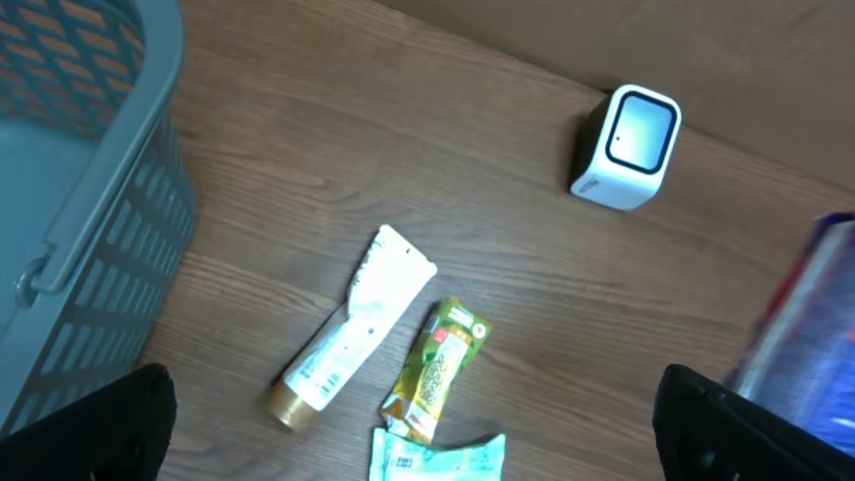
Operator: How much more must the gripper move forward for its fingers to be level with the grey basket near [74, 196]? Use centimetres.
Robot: 11.0
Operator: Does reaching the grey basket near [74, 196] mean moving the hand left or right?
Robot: left
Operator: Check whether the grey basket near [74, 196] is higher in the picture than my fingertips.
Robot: yes
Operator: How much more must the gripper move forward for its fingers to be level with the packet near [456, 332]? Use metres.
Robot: 0.286
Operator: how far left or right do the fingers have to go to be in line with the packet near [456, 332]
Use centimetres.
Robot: right by 4.8
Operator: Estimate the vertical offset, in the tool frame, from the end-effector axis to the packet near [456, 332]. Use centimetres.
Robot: down by 21.5
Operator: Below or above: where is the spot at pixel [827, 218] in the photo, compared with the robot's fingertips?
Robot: above
